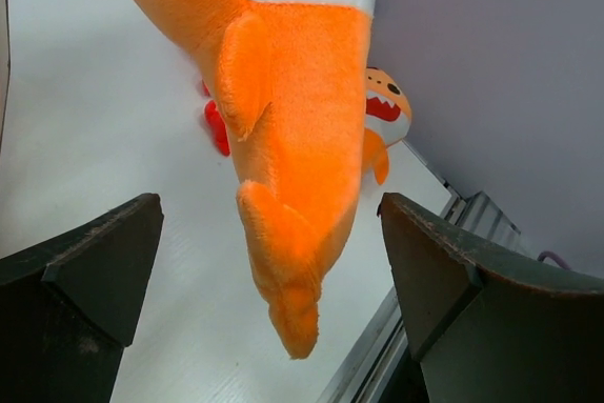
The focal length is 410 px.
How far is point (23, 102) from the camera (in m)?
0.39
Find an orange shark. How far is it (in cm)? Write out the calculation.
Location: (387, 107)
Opposite edges: (384, 180), (389, 77)
Size in the image = √((389 − 384)² + (180 − 77)²) = 103 px
True size ≈ 13.4 cm
Depth = focal length × true size / size in the image = 410 × 13.4 / 103 = 53.3 cm
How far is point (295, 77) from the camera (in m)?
0.15
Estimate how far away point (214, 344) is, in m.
0.36
